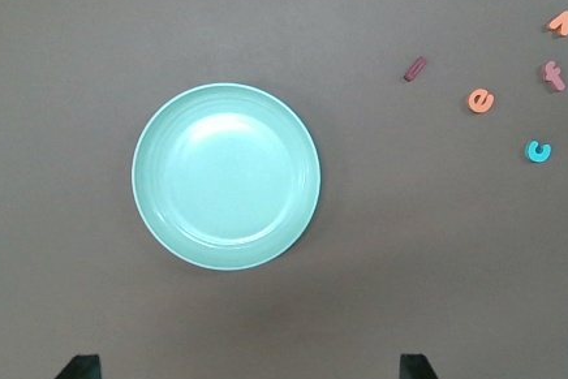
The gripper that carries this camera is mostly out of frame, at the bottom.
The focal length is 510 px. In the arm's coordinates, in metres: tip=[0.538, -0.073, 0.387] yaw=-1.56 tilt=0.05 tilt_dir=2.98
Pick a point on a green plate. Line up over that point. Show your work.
Green plate: at (226, 168)
Spot straight below the gripper: (278, 183)
Error right in the picture ~ -0.056 m
Error up in the picture ~ 0.018 m
Picture right, in the arm's axes = (cos(yaw), sin(yaw)) = (cos(-1.56), sin(-1.56)) = (0.011, -1.000)
Picture up, in the arm's axes = (-sin(yaw), cos(yaw)) = (1.000, 0.011)
Move = error right * picture right + error up * picture up = -0.056 * (0.011, -1.000) + 0.018 * (1.000, 0.011) = (0.017, 0.056) m
Goal = tip + move = (0.538, -0.073) + (0.017, 0.056) = (0.555, -0.017) m
Length of the move = sqrt(0.017**2 + 0.056**2) = 0.059 m
Lined up before the move (within 0.02 m)? 0.059 >= 0.02, so no
